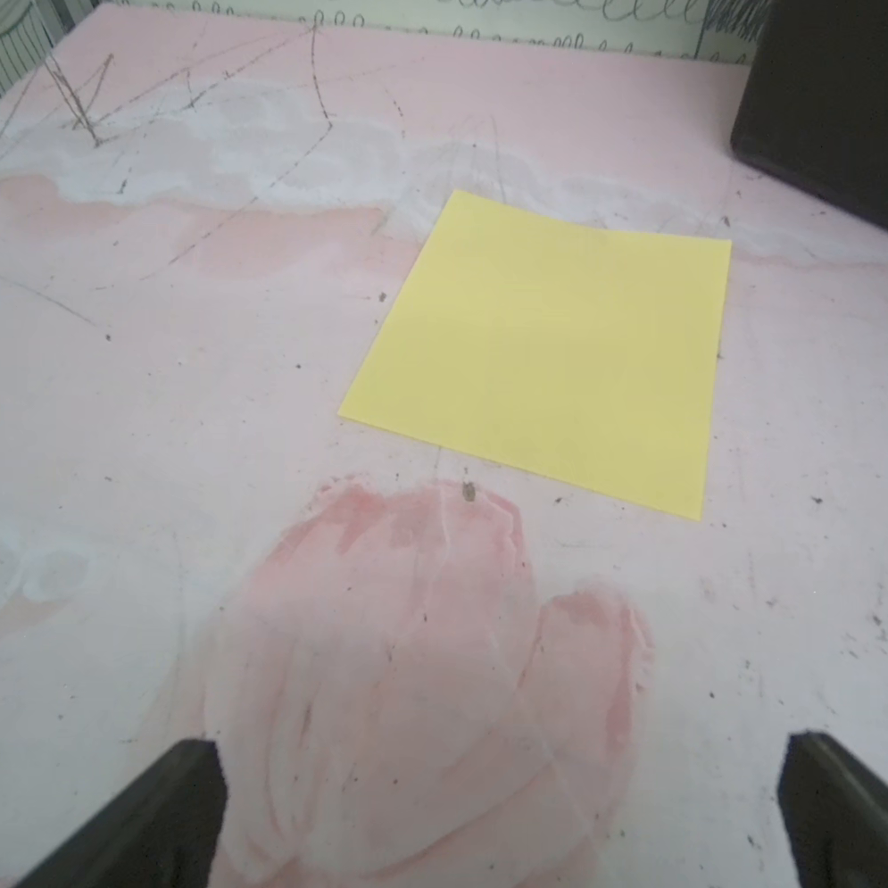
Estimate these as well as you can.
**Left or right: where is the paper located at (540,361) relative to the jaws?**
Right.

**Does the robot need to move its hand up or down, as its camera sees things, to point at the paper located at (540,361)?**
Up.

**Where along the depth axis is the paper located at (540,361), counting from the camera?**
Around 21.6 cm.

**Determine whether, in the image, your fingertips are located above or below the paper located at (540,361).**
Below.

